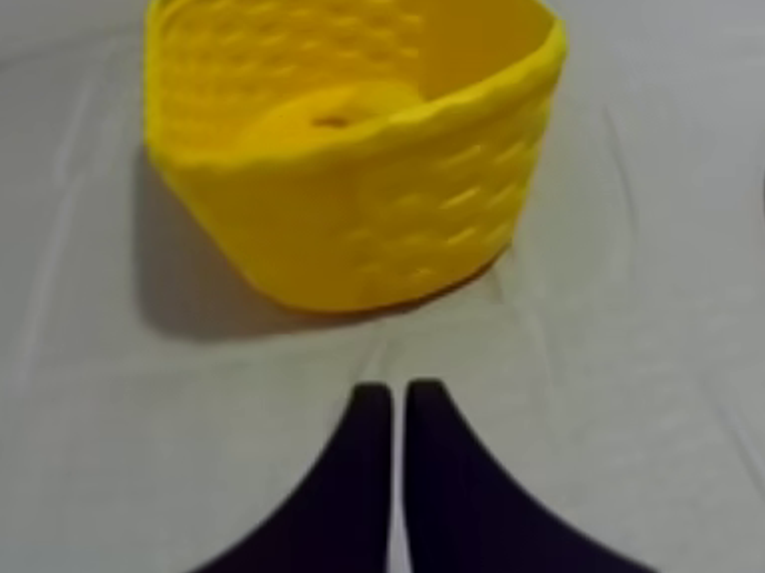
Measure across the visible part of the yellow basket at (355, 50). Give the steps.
Physical span ≈ 18.0 cm
Opposite edges: (146, 119), (546, 119)
Apparent span = 546 − 146 = 400 px
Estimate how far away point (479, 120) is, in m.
0.31
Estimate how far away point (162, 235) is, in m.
0.46
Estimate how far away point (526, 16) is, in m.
0.35
